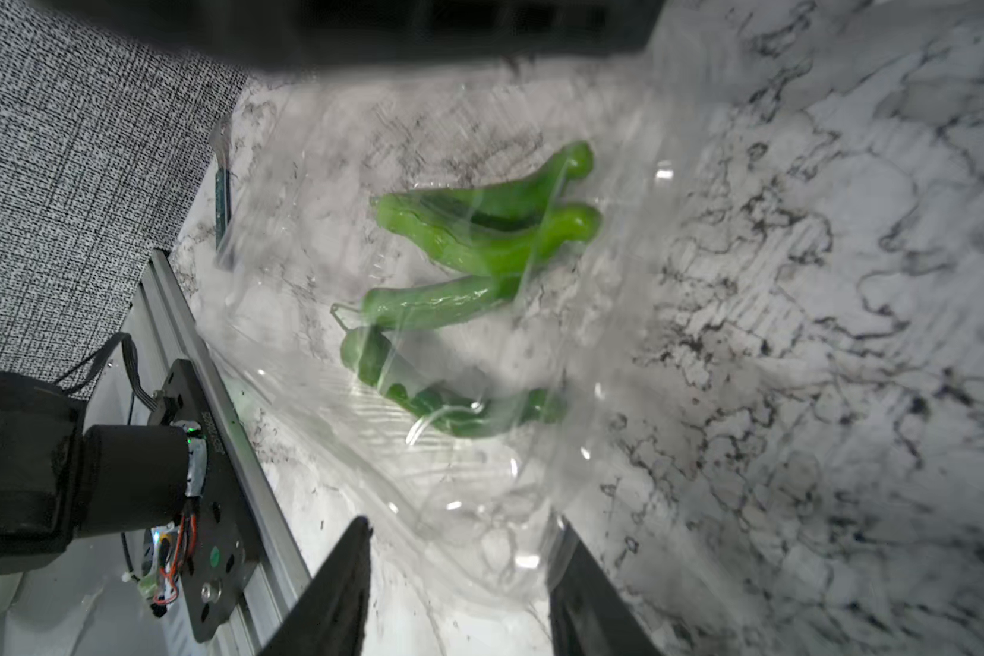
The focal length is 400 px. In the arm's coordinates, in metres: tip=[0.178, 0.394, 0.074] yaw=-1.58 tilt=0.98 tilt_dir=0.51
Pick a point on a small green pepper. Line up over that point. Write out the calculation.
Small green pepper: pixel (461, 416)
Going straight down, the gripper lands at: (562, 519)
Gap right in the picture ≈ -0.037 m
Gap up in the picture ≈ 0.035 m
Picture right, in the arm's axes = (cos(yaw), sin(yaw)) = (cos(-1.58), sin(-1.58)) = (-0.009, -1.000)
Picture up, in the arm's axes = (-sin(yaw), cos(yaw)) = (1.000, -0.009)
Move = gap right × picture right + gap up × picture up = -0.037 × (-0.009, -1.000) + 0.035 × (1.000, -0.009) = (0.035, 0.037) m
Target = tip + move = (0.178, 0.394) + (0.035, 0.037) = (0.213, 0.431) m
Length of the move = √(0.035² + 0.037²) = 0.051 m
Lined up before moving (within 0.02 m)? 0.051 ≥ 0.02, so no
